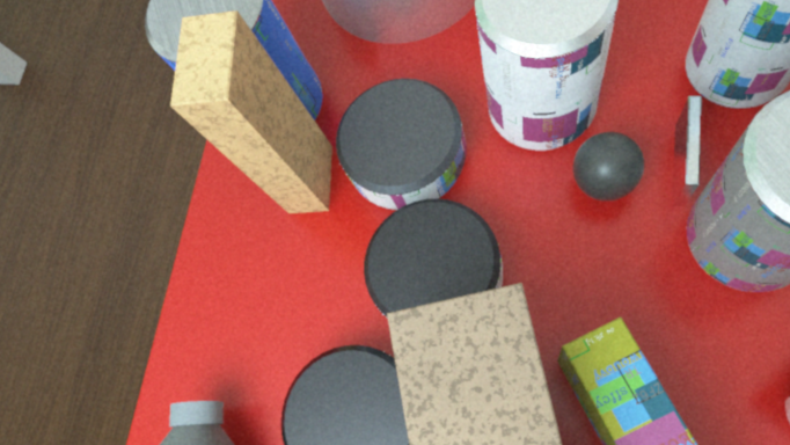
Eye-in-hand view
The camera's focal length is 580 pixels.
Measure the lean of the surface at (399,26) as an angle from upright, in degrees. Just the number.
1

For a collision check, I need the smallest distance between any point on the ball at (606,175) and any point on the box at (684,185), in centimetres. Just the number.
2.1

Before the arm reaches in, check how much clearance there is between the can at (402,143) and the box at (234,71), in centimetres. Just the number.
1.3

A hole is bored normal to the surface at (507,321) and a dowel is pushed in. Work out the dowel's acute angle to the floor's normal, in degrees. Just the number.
0

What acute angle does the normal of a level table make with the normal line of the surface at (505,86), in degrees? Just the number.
90

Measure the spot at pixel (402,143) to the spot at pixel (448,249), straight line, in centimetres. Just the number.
8.0

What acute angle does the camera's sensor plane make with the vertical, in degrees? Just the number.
66

